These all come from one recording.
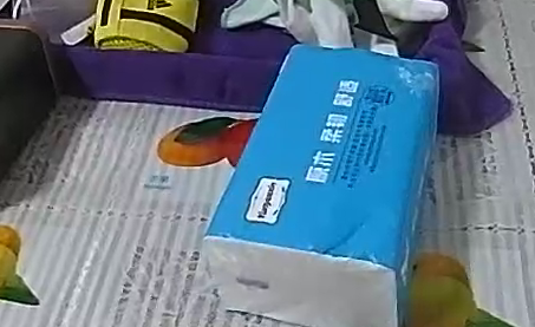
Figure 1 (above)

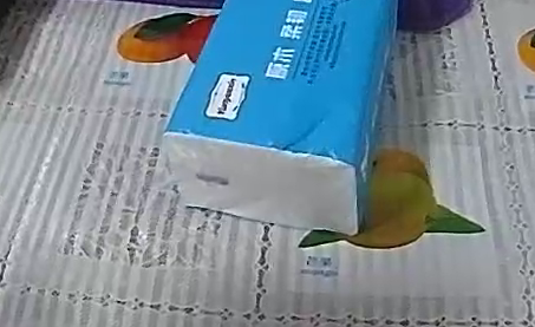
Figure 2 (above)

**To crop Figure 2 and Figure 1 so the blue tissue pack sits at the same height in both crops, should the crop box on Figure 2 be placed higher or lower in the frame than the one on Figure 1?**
higher

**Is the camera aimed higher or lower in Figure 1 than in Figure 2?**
higher

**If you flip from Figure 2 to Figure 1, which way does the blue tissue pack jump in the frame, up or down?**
down

